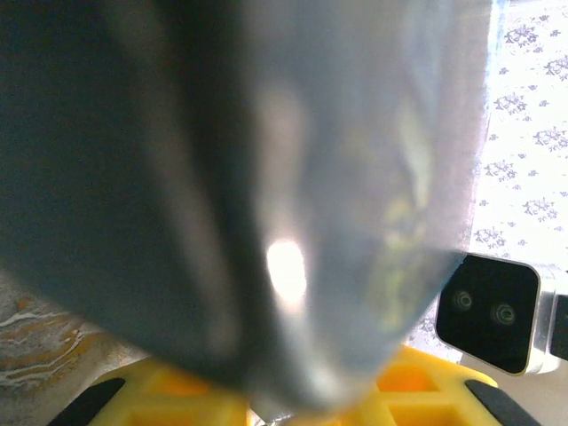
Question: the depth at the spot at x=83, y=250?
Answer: roughly 6.9 centimeters

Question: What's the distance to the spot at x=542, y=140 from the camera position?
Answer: roughly 56.8 centimeters

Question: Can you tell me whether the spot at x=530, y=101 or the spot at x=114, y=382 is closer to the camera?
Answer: the spot at x=114, y=382

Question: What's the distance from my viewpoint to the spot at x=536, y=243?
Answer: roughly 56.2 centimeters

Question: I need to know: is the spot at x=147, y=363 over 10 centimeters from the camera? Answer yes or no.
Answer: no

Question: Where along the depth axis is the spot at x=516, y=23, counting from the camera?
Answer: roughly 59.6 centimeters

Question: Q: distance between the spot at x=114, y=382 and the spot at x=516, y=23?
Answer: roughly 77.2 centimeters

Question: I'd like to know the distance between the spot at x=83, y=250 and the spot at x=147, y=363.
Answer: roughly 2.6 centimeters

